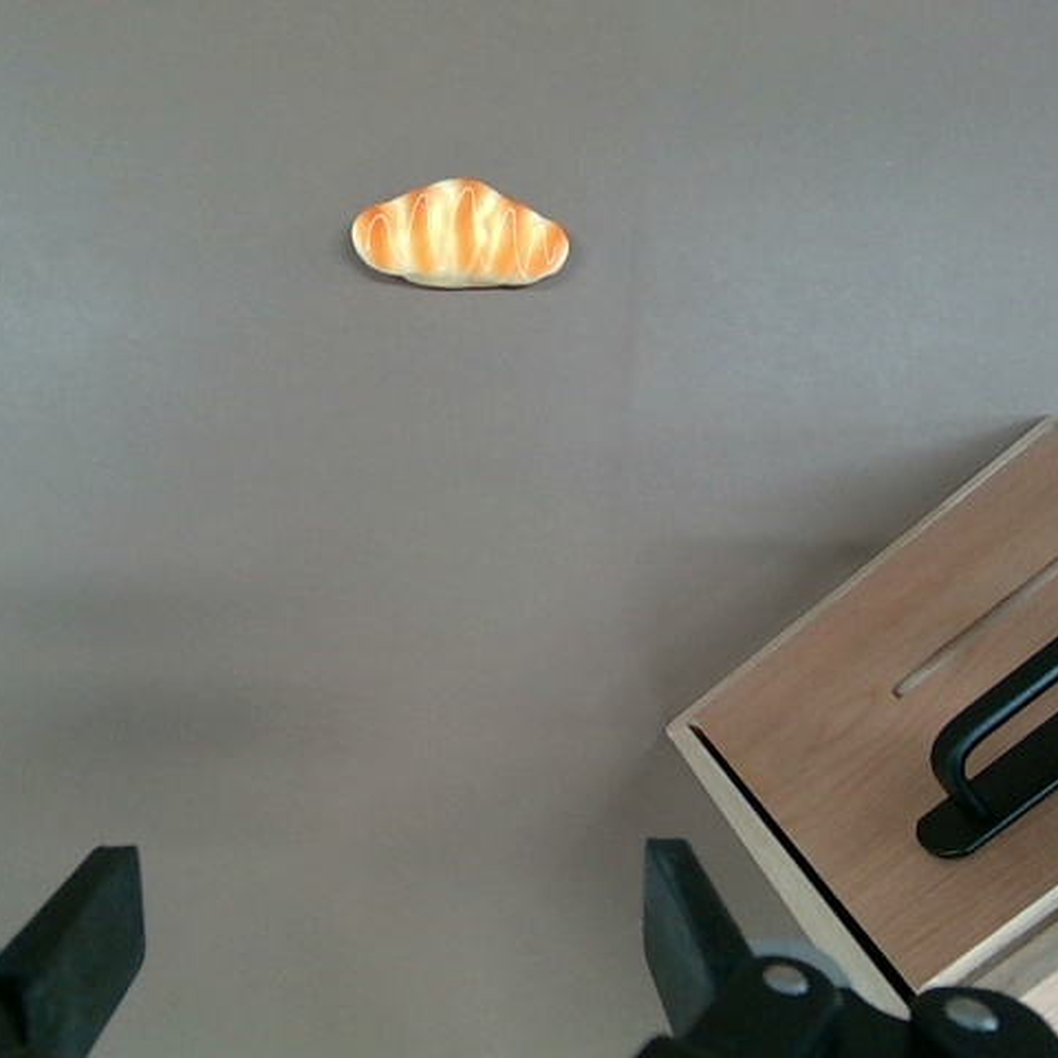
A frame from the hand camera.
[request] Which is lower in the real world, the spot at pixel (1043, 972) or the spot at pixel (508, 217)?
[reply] spot at pixel (508, 217)
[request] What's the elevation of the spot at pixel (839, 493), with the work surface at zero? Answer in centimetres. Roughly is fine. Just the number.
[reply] 0
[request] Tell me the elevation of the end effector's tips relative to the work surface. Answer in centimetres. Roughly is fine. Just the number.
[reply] 41
